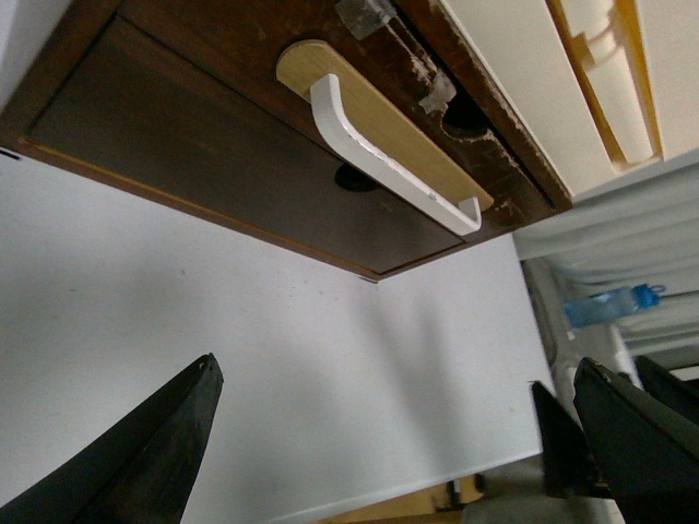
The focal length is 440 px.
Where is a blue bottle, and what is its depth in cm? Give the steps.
Position in the image: (612, 307)
Opposite edges: (612, 289), (620, 317)
Size in the image = √((620 - 612)² + (317 - 289)²) = 29 px
Physical size ≈ 6.2 cm
Depth = focal length · physical size / size in the image = 440 · 6.2 / 29 = 94.1 cm
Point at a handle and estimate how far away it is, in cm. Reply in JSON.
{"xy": [382, 165], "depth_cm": 22.1}
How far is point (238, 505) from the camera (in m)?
0.276
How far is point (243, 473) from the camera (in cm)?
28.7
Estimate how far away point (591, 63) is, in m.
0.220
